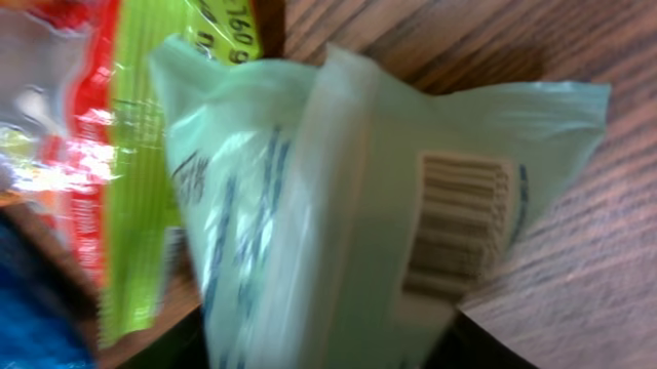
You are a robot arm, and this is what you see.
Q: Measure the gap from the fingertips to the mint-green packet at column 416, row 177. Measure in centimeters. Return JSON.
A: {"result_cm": 5.4}
